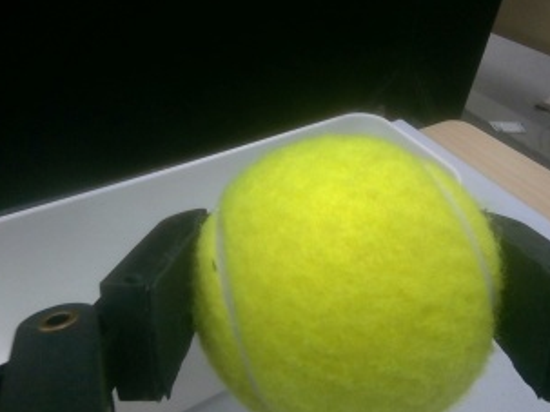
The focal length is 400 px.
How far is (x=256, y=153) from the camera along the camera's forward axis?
0.807 feet

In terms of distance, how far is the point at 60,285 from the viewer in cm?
22.8

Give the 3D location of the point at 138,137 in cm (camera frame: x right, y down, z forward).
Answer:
(-37.1, -18.9, 110.9)

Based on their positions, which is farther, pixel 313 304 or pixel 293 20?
pixel 293 20

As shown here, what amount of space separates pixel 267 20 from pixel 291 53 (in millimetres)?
134

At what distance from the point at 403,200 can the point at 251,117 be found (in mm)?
1194

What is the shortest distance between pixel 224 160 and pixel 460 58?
1.196 meters

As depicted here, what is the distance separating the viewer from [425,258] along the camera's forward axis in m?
0.065

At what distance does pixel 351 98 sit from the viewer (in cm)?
133.6

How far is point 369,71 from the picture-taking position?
1.258m

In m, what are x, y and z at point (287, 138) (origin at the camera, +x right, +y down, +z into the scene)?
(0.009, -0.043, 0.251)

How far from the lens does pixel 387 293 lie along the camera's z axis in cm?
6.2

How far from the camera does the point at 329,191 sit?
6.9 cm

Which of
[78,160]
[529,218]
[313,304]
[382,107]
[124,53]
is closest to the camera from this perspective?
[313,304]

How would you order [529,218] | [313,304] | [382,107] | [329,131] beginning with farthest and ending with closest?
[382,107]
[529,218]
[329,131]
[313,304]

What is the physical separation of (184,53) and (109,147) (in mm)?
338

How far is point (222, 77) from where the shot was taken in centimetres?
106.9

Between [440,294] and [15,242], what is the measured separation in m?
0.213

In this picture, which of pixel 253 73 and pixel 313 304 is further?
pixel 253 73

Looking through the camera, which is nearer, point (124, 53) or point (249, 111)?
point (124, 53)

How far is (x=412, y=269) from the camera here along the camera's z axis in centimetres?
6.4

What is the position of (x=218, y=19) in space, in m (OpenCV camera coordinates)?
(-0.128, -0.431, 0.918)

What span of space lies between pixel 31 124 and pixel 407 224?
1.116 metres
